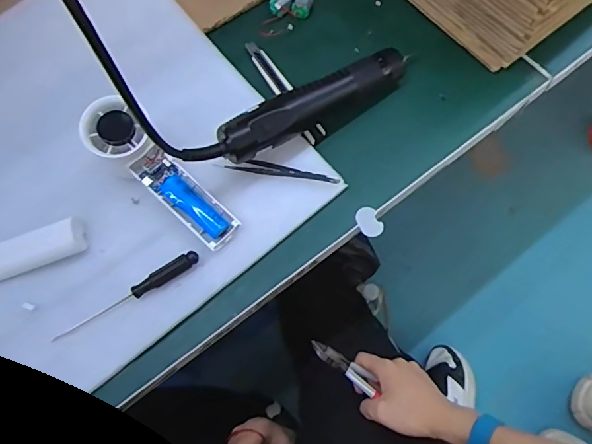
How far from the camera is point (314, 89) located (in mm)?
426

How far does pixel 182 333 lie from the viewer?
395 mm

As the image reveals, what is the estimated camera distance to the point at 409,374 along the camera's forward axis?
50.4 centimetres

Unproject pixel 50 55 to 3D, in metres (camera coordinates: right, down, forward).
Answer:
(-0.262, -0.178, 0.508)

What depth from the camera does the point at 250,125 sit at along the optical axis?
39.8 centimetres

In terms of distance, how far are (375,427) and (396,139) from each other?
308mm

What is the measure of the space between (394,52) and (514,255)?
81.0 centimetres

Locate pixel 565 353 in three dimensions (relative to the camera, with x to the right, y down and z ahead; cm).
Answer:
(62.5, 30.3, 106.2)

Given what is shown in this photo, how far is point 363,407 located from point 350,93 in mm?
334

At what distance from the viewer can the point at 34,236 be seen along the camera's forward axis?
419 millimetres

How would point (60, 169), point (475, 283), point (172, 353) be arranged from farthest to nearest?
point (475, 283)
point (60, 169)
point (172, 353)

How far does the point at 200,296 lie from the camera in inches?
15.79

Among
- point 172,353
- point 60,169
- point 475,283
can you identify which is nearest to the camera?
point 172,353

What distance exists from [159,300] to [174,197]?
88 millimetres

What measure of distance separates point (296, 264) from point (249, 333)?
69.8cm

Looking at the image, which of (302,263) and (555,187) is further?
(555,187)

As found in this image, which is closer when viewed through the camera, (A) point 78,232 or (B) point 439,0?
(A) point 78,232

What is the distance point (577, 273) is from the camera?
108.3 centimetres

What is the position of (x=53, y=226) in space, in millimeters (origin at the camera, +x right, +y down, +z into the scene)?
(-212, 4, 417)

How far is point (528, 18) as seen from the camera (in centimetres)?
41.6

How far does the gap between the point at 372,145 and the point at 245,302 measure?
0.191 m

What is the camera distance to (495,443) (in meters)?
0.425
